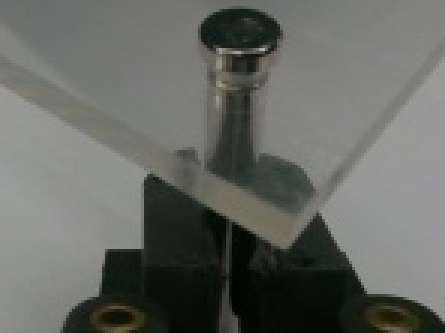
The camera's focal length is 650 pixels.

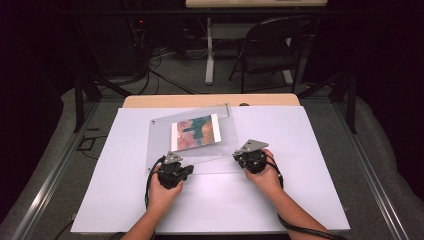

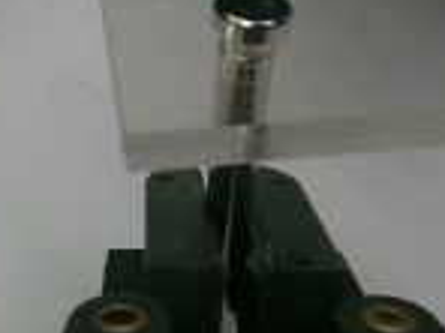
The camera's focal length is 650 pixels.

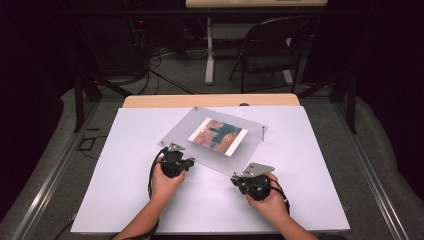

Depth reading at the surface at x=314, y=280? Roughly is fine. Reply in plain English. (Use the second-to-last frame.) Maybe 7 cm.
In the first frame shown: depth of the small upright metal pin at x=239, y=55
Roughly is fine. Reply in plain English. About 7 cm.
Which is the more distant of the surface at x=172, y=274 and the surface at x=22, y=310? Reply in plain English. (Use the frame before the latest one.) The surface at x=22, y=310 is further.
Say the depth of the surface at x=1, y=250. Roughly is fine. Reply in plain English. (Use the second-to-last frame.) It's roughly 13 cm from the lens.
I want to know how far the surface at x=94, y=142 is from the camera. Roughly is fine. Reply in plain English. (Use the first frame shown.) Maybe 14 cm.
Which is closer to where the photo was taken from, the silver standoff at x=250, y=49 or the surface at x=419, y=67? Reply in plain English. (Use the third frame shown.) The silver standoff at x=250, y=49, it seems.
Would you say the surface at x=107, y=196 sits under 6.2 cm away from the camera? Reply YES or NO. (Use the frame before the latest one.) NO
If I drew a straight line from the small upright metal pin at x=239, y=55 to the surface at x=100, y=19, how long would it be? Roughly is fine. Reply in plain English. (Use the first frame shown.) It's about 10 cm.
